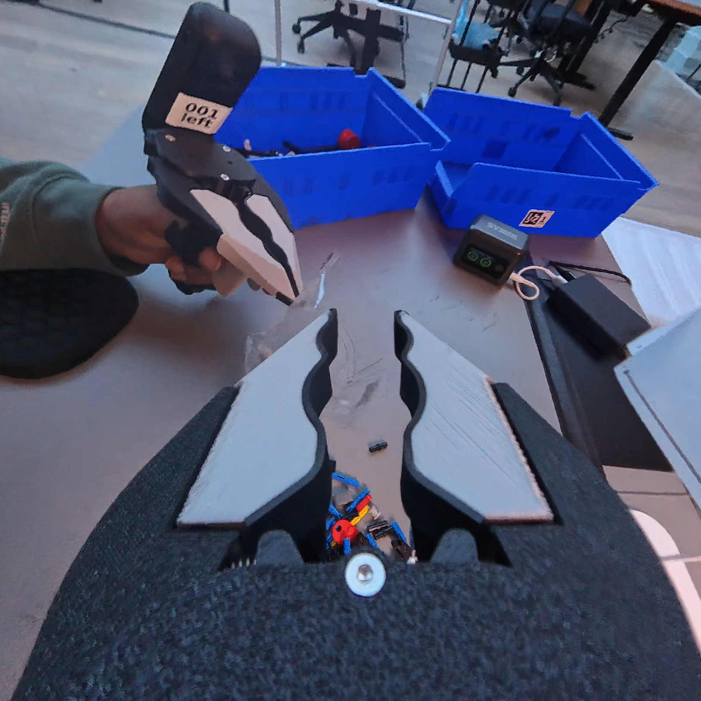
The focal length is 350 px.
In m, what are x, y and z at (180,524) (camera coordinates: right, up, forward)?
(-0.030, -0.031, 0.064)

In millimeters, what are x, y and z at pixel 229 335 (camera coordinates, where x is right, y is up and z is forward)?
(-118, 15, 352)

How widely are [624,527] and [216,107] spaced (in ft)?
1.06

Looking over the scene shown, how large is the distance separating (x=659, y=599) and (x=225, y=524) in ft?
0.23

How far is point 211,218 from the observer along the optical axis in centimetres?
23.5

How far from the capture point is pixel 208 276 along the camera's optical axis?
302mm

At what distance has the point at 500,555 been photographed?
0.06 meters

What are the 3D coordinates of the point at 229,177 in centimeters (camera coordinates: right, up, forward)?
(-8.9, 12.9, 26.7)

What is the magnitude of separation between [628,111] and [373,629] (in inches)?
177.71

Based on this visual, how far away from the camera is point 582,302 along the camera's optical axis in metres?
0.41

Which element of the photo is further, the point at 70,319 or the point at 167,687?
the point at 70,319

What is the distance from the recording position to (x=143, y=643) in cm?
4.6

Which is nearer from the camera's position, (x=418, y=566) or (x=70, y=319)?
(x=418, y=566)

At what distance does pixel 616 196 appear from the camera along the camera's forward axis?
469 mm

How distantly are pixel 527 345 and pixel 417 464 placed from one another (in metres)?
0.38

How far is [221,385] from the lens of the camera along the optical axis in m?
0.32

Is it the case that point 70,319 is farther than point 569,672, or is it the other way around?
point 70,319

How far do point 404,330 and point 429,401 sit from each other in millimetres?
37

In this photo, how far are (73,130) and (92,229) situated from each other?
6.564 feet

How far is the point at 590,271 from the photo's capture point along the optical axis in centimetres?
48.8

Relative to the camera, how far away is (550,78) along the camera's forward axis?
2.81m
